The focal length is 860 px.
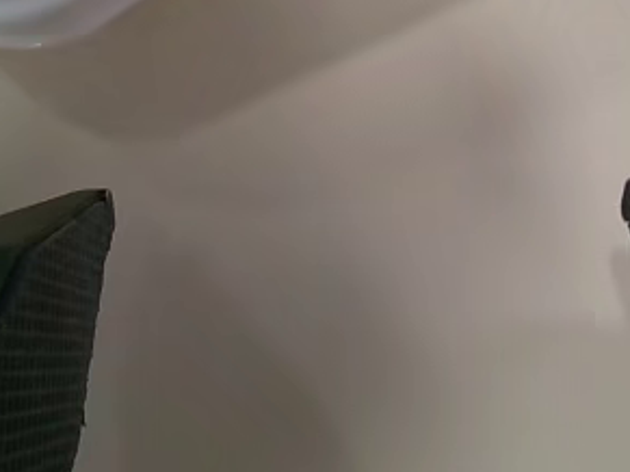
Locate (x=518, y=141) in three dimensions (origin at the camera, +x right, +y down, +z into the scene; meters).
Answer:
(0.033, -0.015, 0.137)

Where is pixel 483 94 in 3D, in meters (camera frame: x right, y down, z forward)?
(0.027, -0.023, 0.137)

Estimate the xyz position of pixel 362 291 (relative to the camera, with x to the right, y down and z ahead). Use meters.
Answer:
(0.007, 0.008, 0.123)

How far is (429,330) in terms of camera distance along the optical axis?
0.406 feet

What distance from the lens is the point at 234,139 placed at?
0.392 ft

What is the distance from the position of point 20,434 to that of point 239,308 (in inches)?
1.80

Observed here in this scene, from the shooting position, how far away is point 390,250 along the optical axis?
0.126m

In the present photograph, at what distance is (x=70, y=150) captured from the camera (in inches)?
4.28

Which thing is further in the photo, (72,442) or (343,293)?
(343,293)

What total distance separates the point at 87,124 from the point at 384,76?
4.7 cm

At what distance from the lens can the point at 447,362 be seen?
0.402 ft

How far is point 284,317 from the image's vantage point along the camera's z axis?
117 millimetres

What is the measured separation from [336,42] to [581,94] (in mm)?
44

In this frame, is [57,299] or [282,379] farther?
[282,379]

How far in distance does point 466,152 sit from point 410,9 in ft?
0.082

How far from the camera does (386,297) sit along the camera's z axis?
12.4cm

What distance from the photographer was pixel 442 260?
0.128 m

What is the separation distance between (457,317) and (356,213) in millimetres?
21

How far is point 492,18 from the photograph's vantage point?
141 mm

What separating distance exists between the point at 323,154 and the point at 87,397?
0.048 m

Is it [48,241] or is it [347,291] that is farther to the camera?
[347,291]
